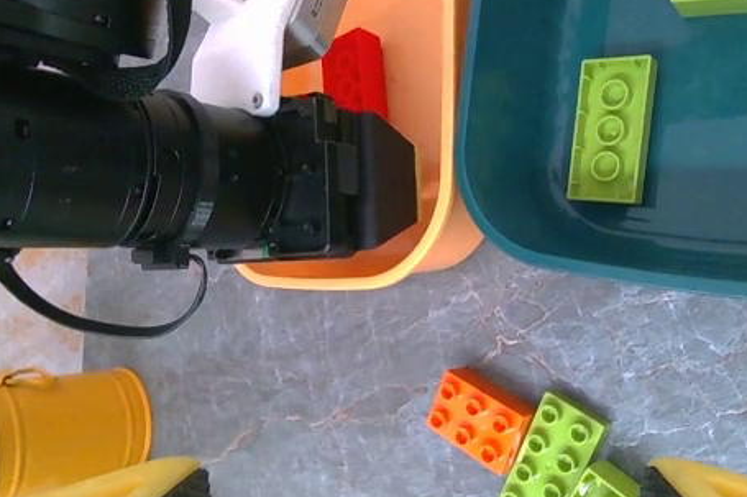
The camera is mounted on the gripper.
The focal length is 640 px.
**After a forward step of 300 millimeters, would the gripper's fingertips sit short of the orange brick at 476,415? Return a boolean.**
False

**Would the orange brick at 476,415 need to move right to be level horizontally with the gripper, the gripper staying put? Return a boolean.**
False

